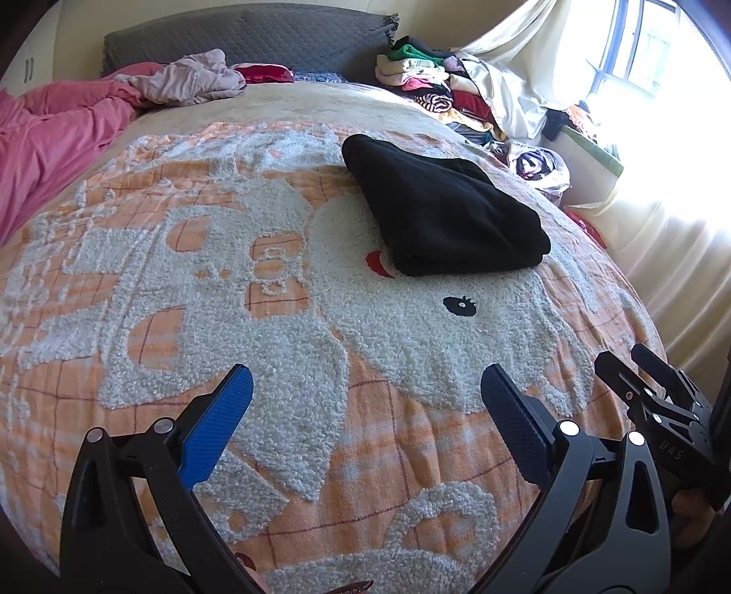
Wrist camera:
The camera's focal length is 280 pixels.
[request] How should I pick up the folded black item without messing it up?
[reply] Support it from underneath with both sides held level so that it stays folded.
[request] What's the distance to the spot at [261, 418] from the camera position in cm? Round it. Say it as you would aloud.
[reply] Thirteen centimetres.
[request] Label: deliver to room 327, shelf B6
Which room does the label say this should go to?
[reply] The label says it should go to room 327.
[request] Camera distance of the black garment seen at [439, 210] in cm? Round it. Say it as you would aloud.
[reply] Twenty-five centimetres.
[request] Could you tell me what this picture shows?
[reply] It shows a folded black cloth item on a bed with an orange and white fluffy blanket, with gripper jaws in the foreground and a pile of clothes near a bright window.
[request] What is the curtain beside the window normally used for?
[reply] It is normally used to block or soften the light and give the room some privacy.
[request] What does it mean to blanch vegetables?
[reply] Boiling them briefly, then cooling them in ice water.
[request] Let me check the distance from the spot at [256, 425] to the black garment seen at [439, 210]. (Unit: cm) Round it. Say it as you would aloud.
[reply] Twenty-three centimetres.
